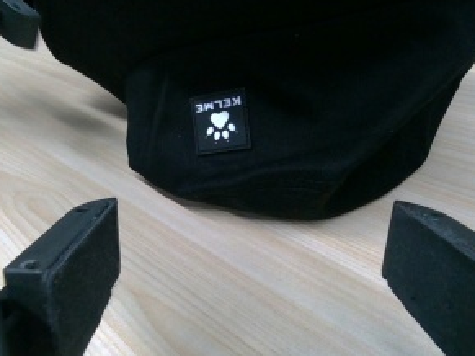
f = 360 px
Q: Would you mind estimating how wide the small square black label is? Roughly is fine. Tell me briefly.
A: 29 mm
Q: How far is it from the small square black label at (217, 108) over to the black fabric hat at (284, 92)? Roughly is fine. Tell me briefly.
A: Somewhere around 36 mm.
